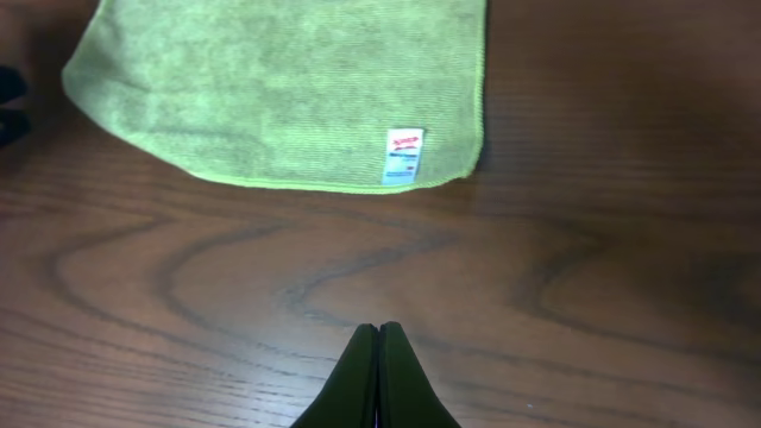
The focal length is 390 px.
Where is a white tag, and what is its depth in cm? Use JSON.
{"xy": [406, 138], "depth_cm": 24.1}
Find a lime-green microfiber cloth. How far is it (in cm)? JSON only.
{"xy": [281, 94], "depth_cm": 26.4}
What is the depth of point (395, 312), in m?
0.23
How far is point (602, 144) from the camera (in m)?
0.23
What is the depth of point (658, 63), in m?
0.23
